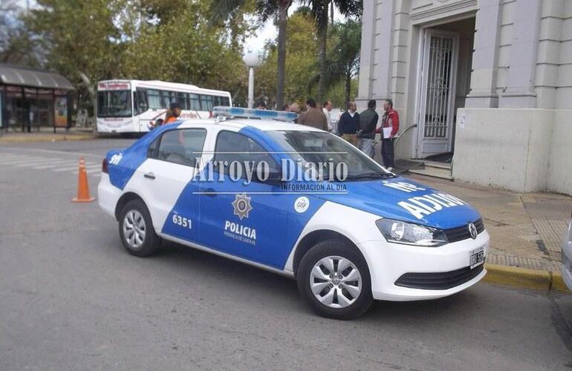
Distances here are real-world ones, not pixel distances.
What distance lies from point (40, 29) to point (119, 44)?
14.2ft

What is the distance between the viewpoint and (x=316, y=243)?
15.2 feet

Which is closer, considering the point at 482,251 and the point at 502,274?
the point at 482,251

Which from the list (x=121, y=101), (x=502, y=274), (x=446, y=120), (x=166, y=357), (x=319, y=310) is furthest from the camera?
(x=121, y=101)

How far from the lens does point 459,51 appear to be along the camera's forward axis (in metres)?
14.4

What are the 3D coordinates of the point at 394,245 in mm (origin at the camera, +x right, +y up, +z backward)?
(876, -485, -4258)

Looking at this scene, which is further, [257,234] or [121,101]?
[121,101]

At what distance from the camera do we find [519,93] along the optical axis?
34.0 ft

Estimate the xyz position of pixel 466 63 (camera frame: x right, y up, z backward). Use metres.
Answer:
(5.05, 3.42, -14.72)

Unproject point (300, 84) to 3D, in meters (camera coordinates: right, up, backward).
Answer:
(1.26, 8.75, -45.66)

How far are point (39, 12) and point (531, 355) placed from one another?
31.9 metres

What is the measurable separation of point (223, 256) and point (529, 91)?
771 centimetres

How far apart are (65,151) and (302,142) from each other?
54.1ft

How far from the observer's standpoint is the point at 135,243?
6.19m

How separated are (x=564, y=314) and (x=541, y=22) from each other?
707cm

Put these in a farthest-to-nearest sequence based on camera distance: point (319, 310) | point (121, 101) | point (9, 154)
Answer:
point (121, 101), point (9, 154), point (319, 310)

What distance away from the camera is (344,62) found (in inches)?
1109

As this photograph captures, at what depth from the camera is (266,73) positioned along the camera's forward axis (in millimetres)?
44156

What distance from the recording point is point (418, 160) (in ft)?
45.1

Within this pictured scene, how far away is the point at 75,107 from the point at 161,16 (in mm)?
12438

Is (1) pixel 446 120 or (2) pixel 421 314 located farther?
(1) pixel 446 120

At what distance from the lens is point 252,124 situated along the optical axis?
5.52 metres

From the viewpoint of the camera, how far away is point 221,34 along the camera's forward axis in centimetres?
3481
